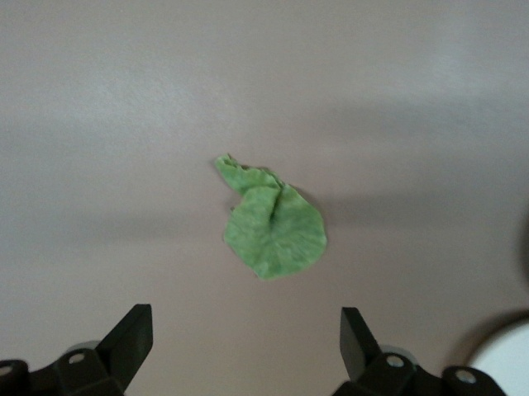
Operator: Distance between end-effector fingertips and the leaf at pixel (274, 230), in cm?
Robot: 18.0 centimeters
